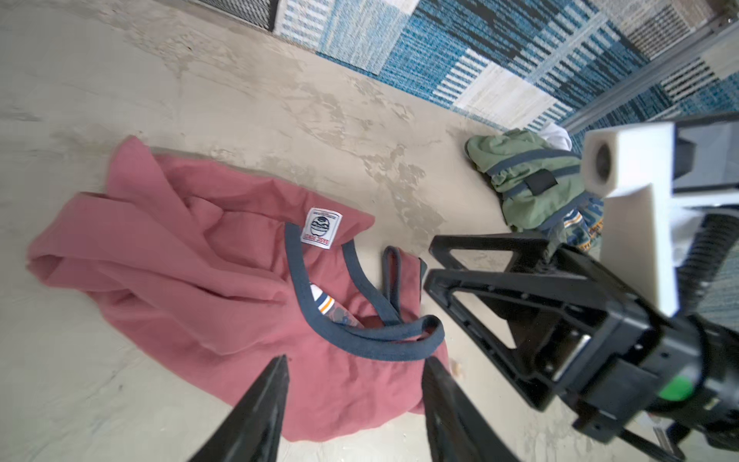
Could a parallel gripper set to 4 inches close around the white label seen at (321, 222)? (Y/N)

Y

Who is nearer to the camera, the white label seen at (321, 222) or the white garment? Answer in a sentence.

The white label is the nearer one.

Need depth of the cloth seen at (175, 249) from the camera. In inches, please. Answer in a sentence.

The cloth seen at (175, 249) sits about 7.1 inches away.

